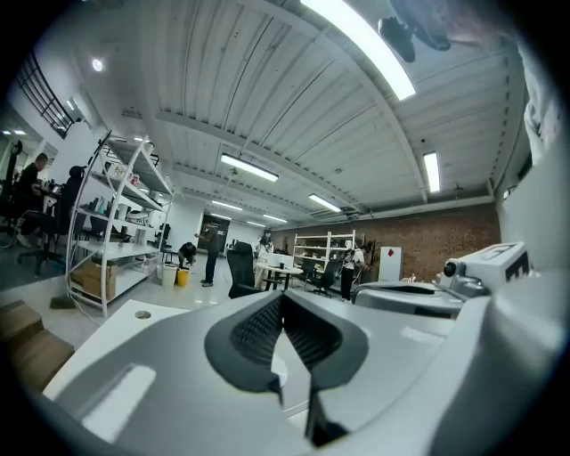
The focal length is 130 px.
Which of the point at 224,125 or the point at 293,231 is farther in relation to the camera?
the point at 293,231

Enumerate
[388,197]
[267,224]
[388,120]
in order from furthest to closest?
[267,224]
[388,197]
[388,120]

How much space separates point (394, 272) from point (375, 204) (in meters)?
1.640

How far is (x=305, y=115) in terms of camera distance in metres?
1.174

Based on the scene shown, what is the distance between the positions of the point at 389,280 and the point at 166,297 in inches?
135.49

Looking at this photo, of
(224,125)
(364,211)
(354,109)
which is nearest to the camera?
(354,109)

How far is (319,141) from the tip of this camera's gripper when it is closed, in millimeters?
1837

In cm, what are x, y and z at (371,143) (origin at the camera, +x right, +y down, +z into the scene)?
(106.7, -101.4, 132.2)

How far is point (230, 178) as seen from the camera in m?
2.369

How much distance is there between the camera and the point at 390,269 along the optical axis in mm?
2053

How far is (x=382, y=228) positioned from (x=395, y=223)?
326 millimetres

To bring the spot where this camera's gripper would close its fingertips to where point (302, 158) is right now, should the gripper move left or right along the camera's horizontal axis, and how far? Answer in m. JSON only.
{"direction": "right", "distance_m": 0.259}

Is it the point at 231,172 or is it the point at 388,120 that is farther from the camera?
the point at 231,172

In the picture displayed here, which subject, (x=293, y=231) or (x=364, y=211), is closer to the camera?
(x=364, y=211)

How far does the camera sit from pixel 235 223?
3.644 meters

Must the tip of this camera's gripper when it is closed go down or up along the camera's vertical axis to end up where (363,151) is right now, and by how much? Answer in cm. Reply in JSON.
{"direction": "up", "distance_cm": 103.9}

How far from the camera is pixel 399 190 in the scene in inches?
80.71

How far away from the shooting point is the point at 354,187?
7.800 ft

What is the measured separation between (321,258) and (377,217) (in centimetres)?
166.4

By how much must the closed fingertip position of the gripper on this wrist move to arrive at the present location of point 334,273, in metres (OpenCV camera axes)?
(0.992, 0.901, 2.415)

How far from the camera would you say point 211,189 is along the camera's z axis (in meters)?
3.241

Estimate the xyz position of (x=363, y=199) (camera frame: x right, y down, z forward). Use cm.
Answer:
(176.5, -61.3, 271.4)

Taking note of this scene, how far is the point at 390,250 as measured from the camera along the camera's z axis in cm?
213.5

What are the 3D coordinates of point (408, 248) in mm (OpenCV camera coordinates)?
(2536, 462, 2162)

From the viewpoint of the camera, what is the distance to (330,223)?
12.166 ft

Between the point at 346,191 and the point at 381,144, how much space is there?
4.301 feet

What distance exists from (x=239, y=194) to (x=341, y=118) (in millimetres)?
2850
